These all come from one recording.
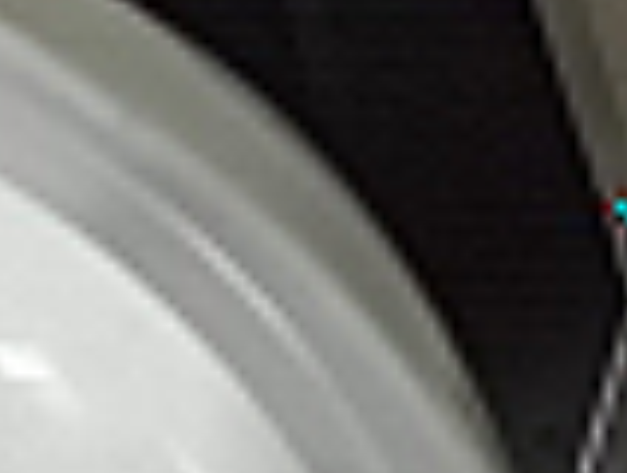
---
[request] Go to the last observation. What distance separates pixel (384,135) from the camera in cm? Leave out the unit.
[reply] 49.7
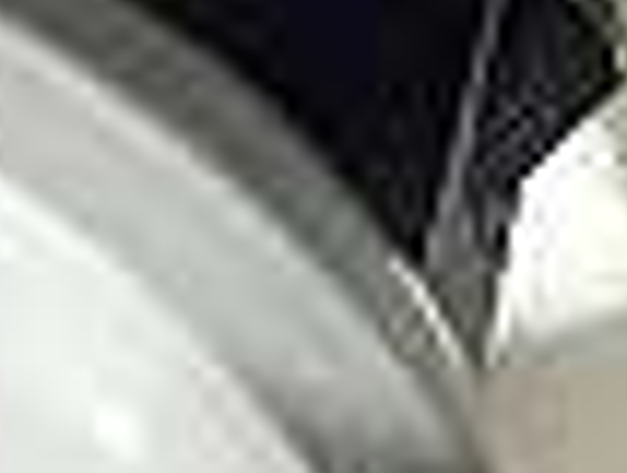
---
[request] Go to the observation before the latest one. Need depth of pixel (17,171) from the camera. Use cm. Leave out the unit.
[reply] 14.3
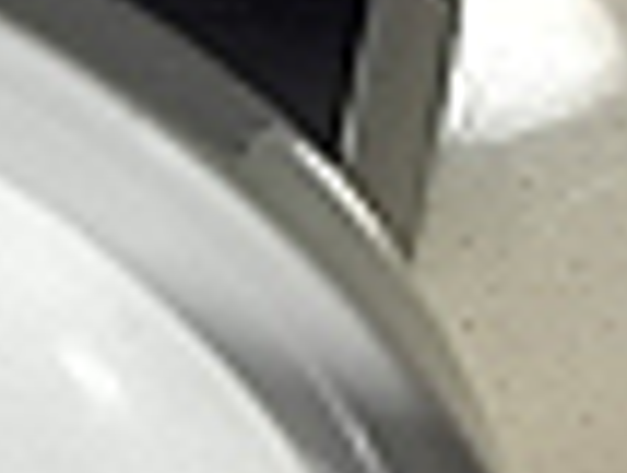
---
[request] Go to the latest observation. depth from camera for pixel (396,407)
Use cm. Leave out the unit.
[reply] 9.7
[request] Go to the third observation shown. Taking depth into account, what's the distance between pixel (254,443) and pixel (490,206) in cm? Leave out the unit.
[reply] 64.7
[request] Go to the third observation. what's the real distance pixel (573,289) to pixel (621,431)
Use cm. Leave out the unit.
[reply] 11.5
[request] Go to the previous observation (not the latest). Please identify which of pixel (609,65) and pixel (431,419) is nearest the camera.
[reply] pixel (431,419)
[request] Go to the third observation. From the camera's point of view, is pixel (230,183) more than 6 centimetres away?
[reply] yes
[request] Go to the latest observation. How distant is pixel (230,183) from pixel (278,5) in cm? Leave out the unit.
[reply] 32.4
